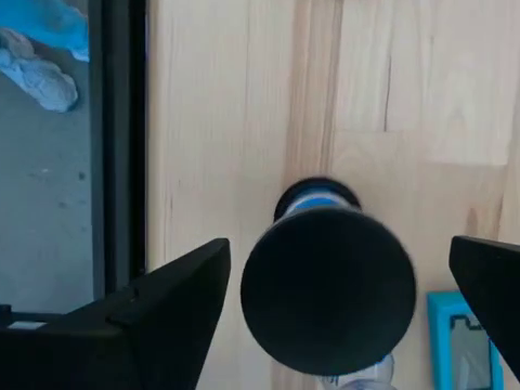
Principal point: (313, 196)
<question>Assuming camera axes x forward, y right, z down, what's the position vector of the teal-edged flat rectangle with respect to the gripper fingertips, in centimeters?</question>
<answer>(7.7, 6.8, 6.2)</answer>
<question>Find x, y, z, in centimeters, such that the black cylinder is at the fingertip point plus (x, y, z) along the camera axes x forward, y right, z down.</question>
<answer>(-2.1, -0.7, 0.4)</answer>
